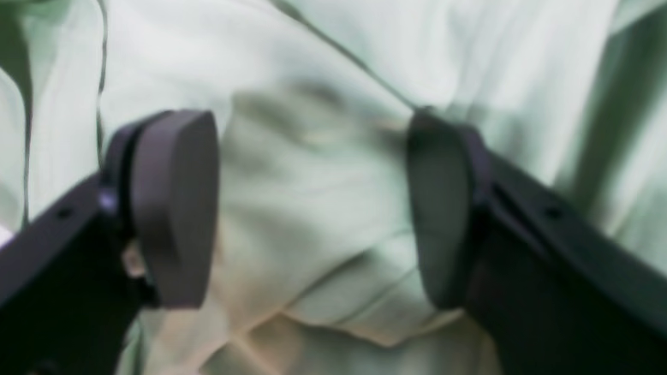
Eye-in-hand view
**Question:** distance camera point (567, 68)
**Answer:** approx. 5.1 inches

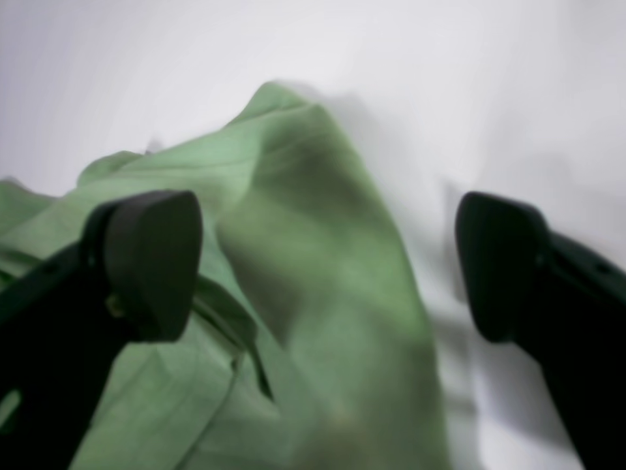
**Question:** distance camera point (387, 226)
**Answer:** approx. 5.9 inches

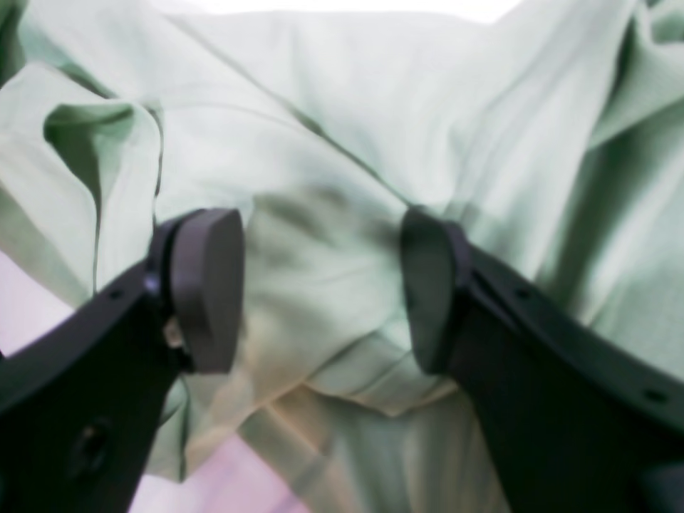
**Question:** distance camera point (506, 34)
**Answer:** approx. 5.1 inches

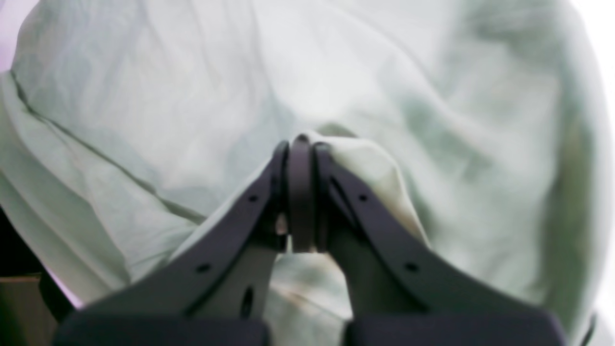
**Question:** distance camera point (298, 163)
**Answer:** approx. 3.8 inches

